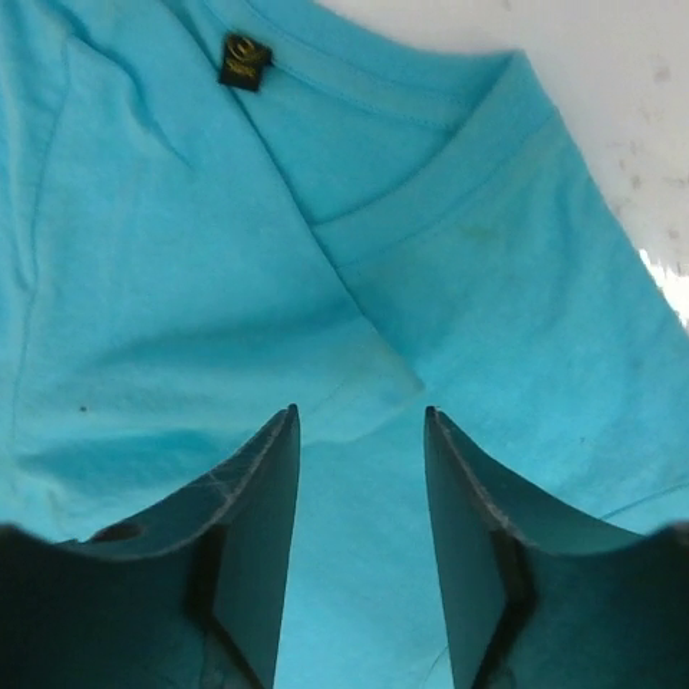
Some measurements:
Q: The direction from the t-shirt at [161, 254] to the small black label in the image: down or up?
A: Up.
Q: From the wrist camera's view, toward which side should the small black label be moved to get in line with the gripper?
A: Right.
Q: fingertips past the small black label after moving the gripper 180 mm forward?
A: Yes.
Q: Does forward motion of 200 mm put the gripper's fingertips on the near side of the point level with the t-shirt at [161, 254]?
A: No.
Q: In the photo, do the fingertips sit to the right or to the left of the t-shirt at [161, 254]?
A: Right.
